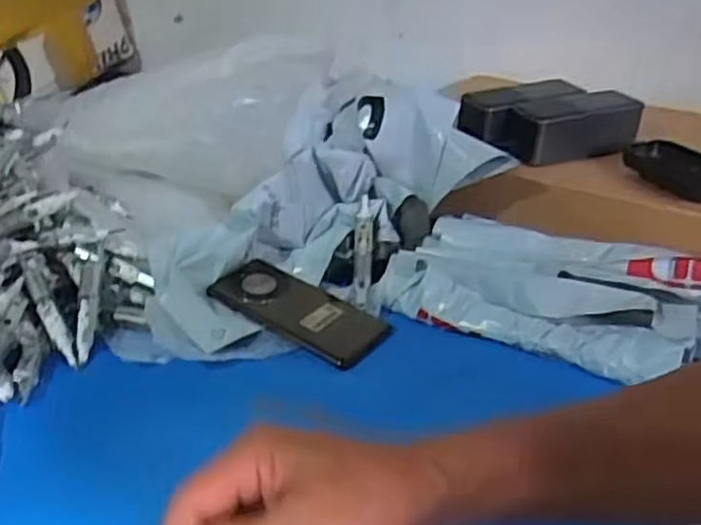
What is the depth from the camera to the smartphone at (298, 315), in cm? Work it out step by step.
Opposite edges: (226, 273), (374, 350)
Physical span across the view ~ 15.3 cm
Span in the image = sqrt((374 - 226)**2 + (350 - 273)**2) = 167 px
Focal length ~ 720 px
Depth = focal length * physical span / span in the image = 720 * 15.3 / 167 = 66.0 cm
